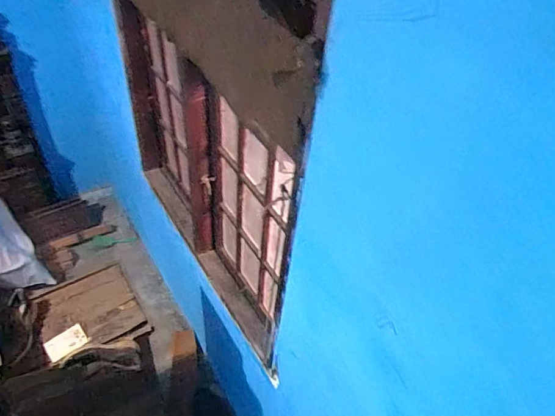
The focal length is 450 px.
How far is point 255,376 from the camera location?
5.448ft

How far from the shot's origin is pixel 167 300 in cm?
260.5

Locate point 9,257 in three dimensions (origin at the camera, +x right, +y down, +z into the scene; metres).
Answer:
(-1.370, 0.255, 2.277)

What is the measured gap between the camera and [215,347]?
2.34 metres

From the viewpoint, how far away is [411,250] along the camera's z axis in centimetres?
107.6

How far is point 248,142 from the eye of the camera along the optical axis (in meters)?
1.37

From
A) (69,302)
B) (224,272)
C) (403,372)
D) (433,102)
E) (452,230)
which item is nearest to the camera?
(433,102)

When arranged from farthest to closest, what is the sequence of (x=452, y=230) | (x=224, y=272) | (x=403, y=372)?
(x=224, y=272) > (x=403, y=372) > (x=452, y=230)

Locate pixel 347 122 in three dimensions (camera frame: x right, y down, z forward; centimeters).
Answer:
(14.1, -17.1, 89.2)

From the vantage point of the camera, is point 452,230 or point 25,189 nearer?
point 452,230

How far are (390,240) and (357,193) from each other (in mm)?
151

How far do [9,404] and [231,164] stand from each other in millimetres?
1005

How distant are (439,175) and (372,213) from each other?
177 millimetres

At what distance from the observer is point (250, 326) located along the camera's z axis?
5.679 ft

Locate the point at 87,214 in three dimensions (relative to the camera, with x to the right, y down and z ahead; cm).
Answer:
(-113.1, 3.8, 264.4)

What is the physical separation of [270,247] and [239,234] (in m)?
0.20

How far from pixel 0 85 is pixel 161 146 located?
82.1cm

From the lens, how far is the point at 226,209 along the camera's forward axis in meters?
1.66

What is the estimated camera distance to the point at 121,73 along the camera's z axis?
1846 millimetres

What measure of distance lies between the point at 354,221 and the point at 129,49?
1113 mm

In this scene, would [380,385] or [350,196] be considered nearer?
[350,196]

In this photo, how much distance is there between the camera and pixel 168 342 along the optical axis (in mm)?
2463

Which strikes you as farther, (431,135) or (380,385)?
(380,385)
